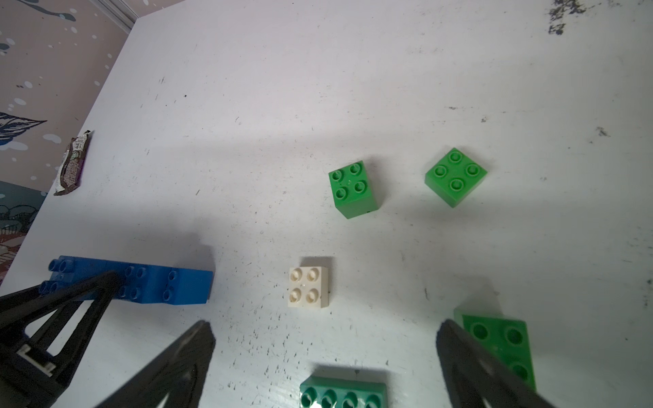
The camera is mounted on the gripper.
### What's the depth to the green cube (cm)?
About 18.9 cm.

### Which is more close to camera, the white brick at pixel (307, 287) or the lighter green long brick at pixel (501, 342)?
Looks like the lighter green long brick.

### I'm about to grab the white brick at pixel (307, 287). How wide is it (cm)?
About 3.5 cm, judging by the image.

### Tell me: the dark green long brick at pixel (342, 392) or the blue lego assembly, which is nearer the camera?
the dark green long brick

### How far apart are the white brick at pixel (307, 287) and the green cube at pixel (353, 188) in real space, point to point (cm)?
About 8.8 cm.

